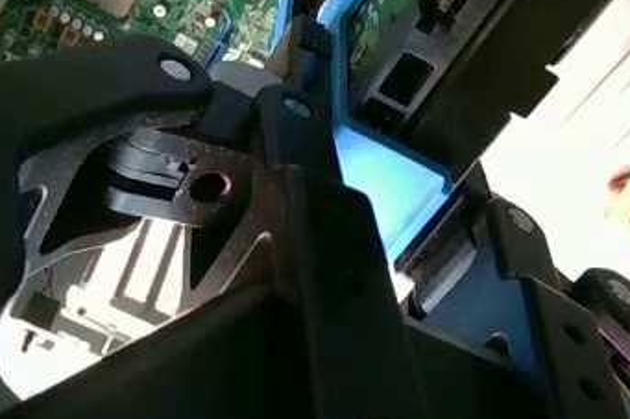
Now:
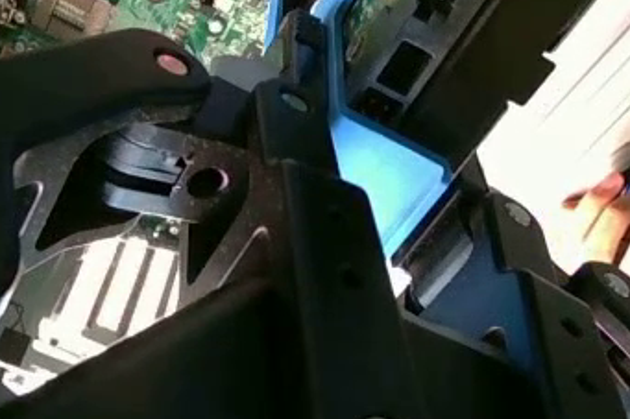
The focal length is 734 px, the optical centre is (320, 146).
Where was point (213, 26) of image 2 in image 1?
out of view
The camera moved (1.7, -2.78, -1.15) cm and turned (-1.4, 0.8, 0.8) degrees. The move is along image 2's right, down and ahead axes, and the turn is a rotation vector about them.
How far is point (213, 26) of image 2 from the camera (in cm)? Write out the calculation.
In image 1: out of view, so can't triangulate
Estimated depth ≈ 43.1 cm
